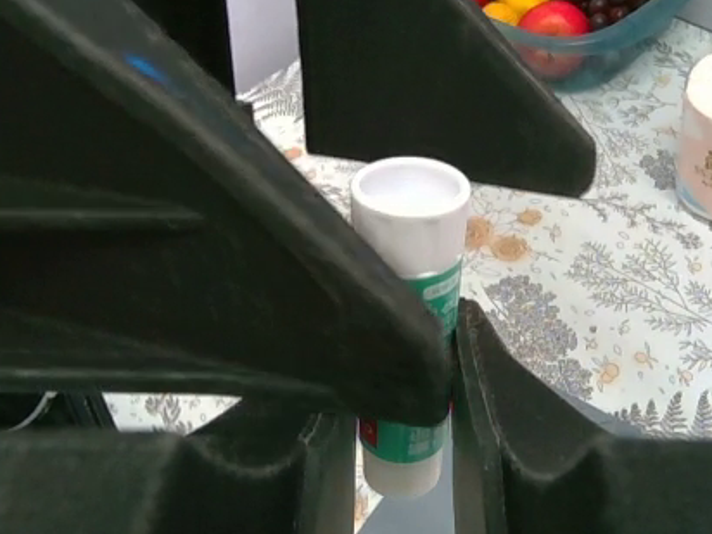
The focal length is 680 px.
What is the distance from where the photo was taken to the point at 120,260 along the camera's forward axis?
89mm

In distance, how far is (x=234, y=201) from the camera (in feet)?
0.26

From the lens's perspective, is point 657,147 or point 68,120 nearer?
point 68,120

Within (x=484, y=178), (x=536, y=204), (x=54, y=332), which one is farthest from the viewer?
(x=536, y=204)

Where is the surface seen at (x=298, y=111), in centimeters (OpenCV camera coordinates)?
(-6.6, -17.9, 78.0)

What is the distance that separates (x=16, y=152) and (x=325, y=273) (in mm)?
41

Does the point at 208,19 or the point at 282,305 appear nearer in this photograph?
the point at 282,305

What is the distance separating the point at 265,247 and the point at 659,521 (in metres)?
0.06

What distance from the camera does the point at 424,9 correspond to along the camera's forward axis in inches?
5.80

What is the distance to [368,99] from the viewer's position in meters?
0.16

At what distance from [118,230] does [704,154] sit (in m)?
0.52

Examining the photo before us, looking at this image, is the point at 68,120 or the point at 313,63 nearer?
the point at 68,120

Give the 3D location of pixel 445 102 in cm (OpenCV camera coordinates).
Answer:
(2.1, -3.8, 15.4)

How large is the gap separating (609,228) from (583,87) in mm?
191

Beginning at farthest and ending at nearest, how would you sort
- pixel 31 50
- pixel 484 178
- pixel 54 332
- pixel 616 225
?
pixel 616 225 > pixel 484 178 > pixel 54 332 > pixel 31 50

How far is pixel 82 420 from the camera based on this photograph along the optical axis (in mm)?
595

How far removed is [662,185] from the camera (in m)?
0.58

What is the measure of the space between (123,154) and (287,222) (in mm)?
21

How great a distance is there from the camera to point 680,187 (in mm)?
556

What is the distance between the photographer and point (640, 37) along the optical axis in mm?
612

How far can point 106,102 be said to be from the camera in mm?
77

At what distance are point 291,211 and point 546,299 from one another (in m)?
0.49

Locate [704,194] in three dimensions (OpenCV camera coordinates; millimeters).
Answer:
(282, -59, 524)
